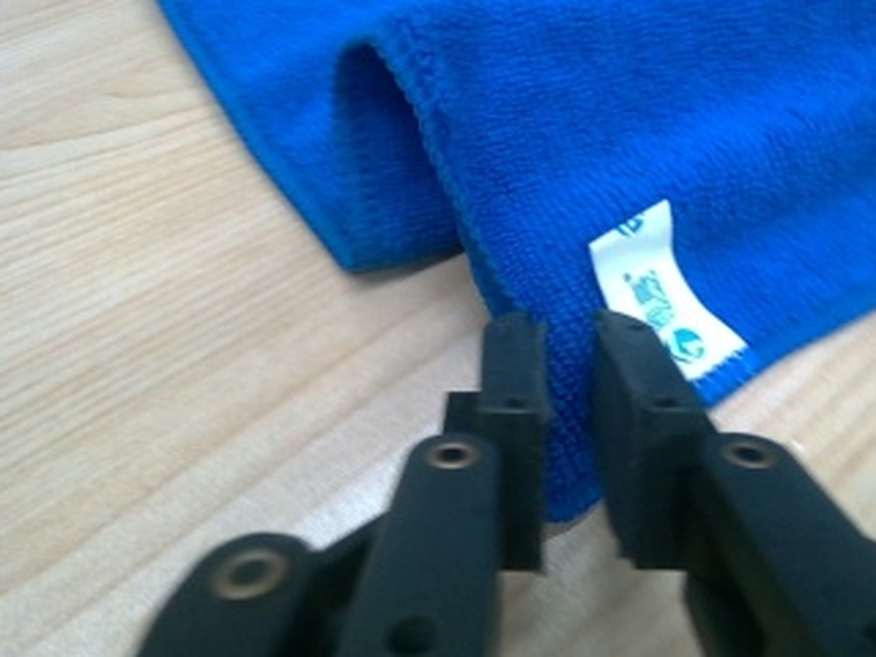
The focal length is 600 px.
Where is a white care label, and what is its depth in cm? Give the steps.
Location: (647, 294)
Opposite edges: (623, 225), (703, 375)
Apparent span = √((703 − 623)² + (375 − 225)²) = 170 px
Physical span ≈ 3.1 cm
Depth = focal length × physical span ÷ apparent span = 600 × 3.1 ÷ 170 = 10.9 cm
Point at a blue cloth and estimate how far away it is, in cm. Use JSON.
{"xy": [849, 132], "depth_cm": 12.9}
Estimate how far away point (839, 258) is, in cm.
11.5
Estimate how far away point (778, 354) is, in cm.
10.6
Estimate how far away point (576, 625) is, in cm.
9.6
